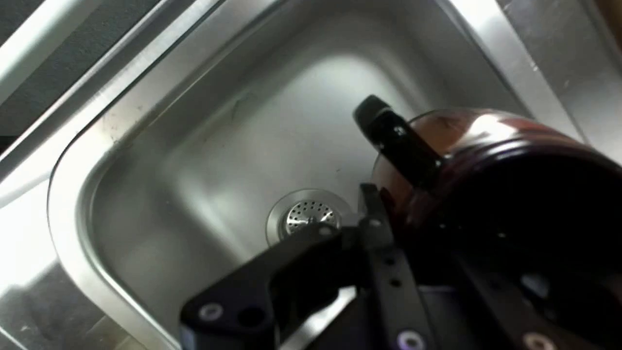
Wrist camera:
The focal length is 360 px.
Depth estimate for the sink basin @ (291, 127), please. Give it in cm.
41.0

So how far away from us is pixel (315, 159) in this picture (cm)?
42.0

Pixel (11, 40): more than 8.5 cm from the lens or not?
Yep.

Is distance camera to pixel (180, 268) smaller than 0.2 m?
Nope.

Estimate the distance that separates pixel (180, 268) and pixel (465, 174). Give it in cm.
35.4

